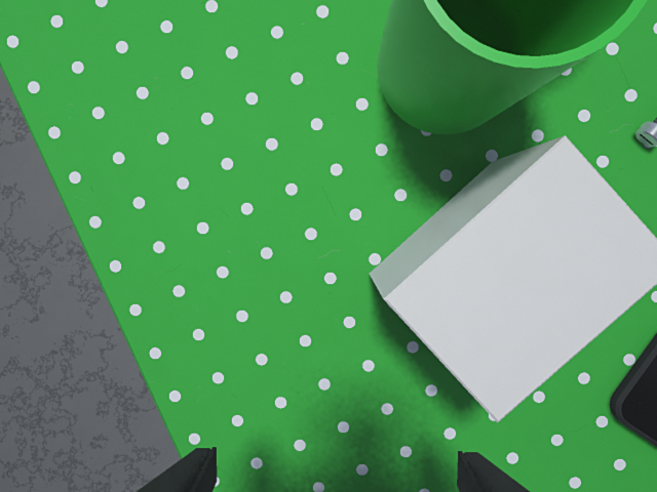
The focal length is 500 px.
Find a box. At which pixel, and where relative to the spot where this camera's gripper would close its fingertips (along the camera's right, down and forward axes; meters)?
(519, 272), offset (0.061, -0.054, 0.023)

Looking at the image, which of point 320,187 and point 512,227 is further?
point 320,187

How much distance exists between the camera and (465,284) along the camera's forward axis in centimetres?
16.6

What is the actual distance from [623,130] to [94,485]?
103.6 centimetres

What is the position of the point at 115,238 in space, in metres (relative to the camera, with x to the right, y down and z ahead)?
(-0.104, -0.004, 0.245)

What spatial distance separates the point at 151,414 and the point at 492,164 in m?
0.88

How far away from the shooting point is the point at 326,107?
0.24 m

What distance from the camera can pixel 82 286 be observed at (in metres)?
0.92

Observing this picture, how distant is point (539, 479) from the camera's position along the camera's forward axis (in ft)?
0.82

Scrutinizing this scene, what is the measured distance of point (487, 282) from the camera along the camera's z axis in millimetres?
166

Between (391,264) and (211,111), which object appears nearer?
(391,264)

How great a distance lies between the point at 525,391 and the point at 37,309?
3.163 ft

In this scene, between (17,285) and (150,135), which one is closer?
(150,135)

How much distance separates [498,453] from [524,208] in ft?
0.47

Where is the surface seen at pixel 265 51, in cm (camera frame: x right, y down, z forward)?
(-3.0, -9.2, 23.9)

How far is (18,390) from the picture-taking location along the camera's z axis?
93.0 cm

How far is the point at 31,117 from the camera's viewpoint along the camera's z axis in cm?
24.3

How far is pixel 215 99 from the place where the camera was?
0.24 m
